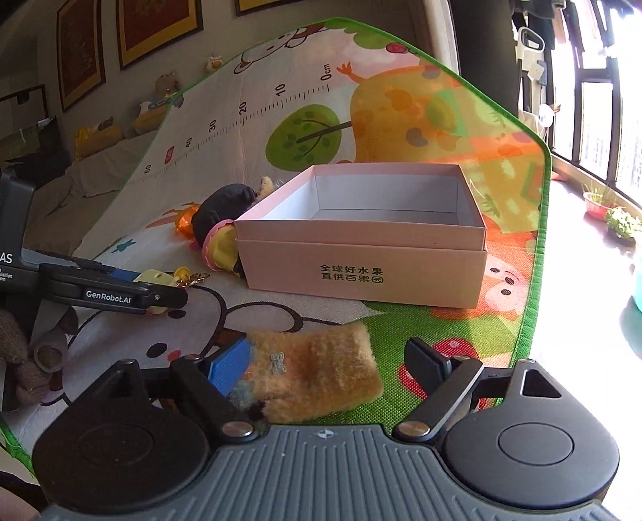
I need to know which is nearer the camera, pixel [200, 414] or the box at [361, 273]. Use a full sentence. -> Between pixel [200, 414] and the box at [361, 273], the one closer to the camera is pixel [200, 414].
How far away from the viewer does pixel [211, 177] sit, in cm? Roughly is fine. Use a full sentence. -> From the viewpoint of this photo, pixel [211, 177] is 62 centimetres away.
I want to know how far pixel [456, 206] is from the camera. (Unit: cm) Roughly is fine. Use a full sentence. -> From where the picture was taken, pixel [456, 206] is about 35 centimetres away.
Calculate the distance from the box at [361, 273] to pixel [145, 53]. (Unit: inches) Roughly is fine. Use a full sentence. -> The vector from the box at [361, 273] to pixel [145, 53] has a length of 77 inches.
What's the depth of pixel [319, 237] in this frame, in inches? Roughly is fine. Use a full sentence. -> The z-distance from the camera to pixel [319, 237] is 9 inches.
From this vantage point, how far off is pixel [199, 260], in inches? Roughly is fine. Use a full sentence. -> Looking through the camera, pixel [199, 260] is about 13 inches away.
